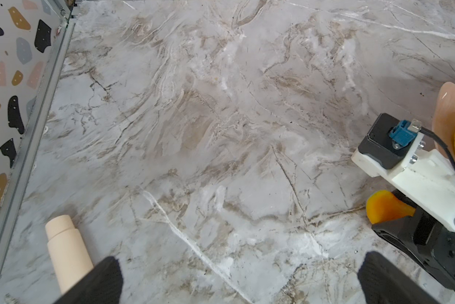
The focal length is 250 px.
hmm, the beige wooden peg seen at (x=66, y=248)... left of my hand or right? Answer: left
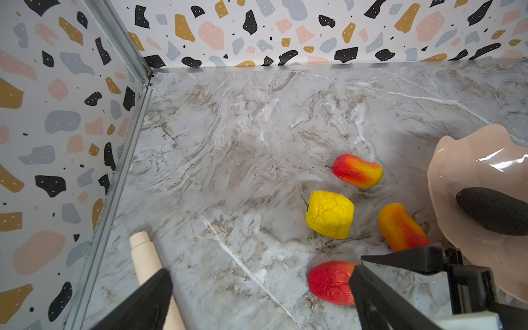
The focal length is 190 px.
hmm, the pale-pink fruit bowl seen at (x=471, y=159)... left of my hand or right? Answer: right
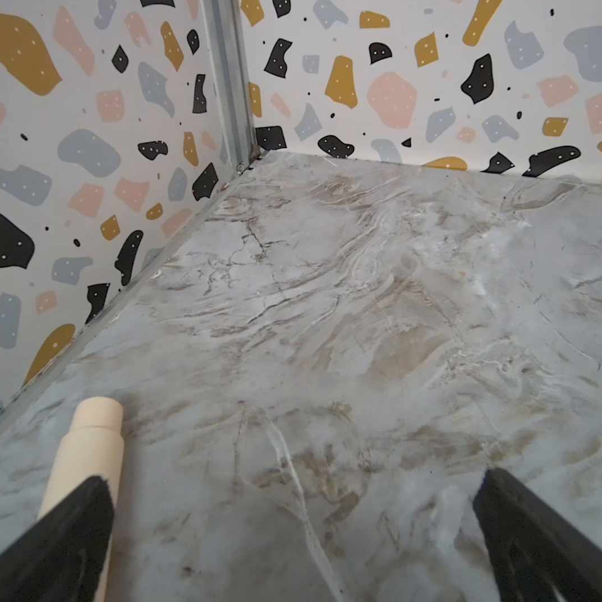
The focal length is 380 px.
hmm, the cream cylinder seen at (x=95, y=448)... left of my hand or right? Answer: left
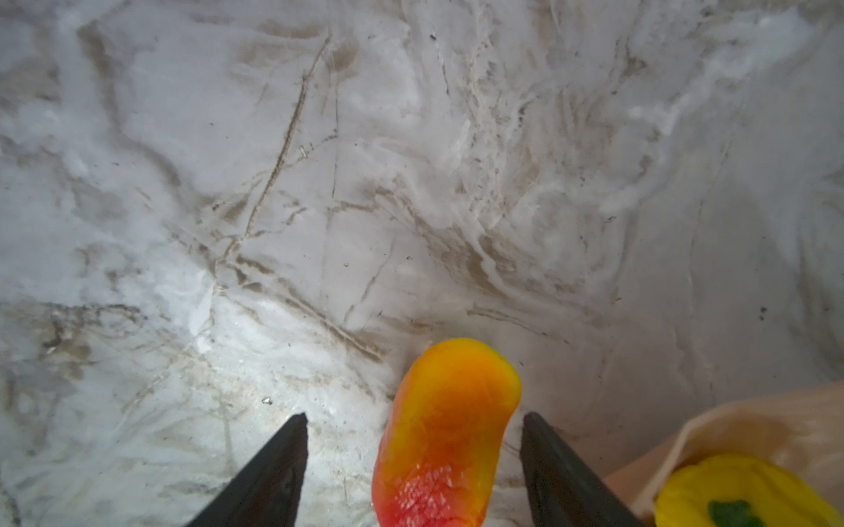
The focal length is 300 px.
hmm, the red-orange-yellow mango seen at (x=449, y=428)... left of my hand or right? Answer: right
